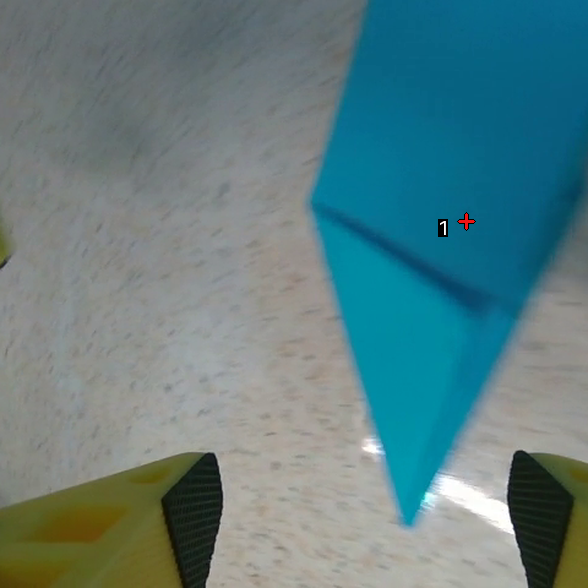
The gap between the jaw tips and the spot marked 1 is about 9.3 centimeters.
